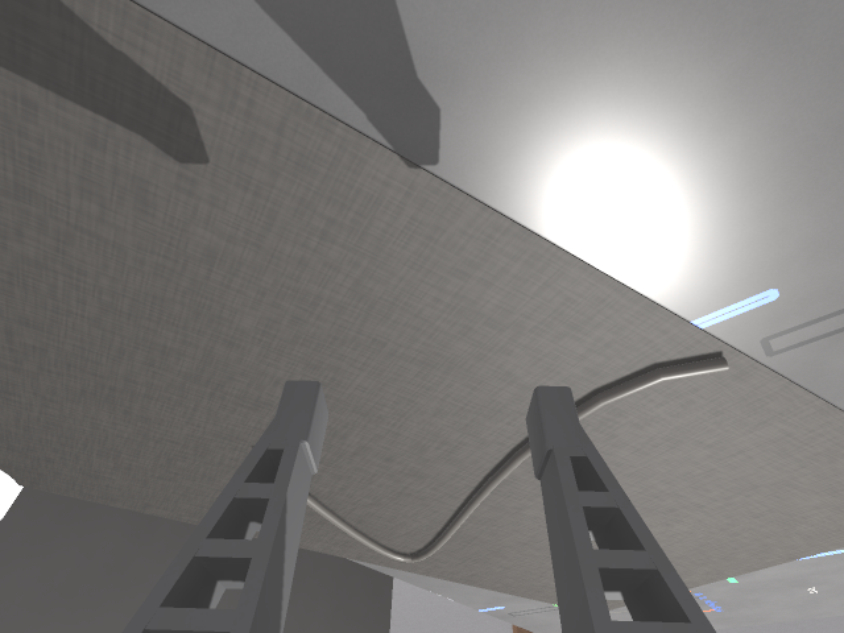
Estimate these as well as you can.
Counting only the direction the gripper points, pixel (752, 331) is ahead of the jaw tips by 6.5 centimetres.
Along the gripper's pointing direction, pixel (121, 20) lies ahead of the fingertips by 6.5 centimetres.
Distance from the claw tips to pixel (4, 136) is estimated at 15.5 centimetres.
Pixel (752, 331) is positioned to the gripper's right.
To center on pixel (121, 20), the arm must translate left.
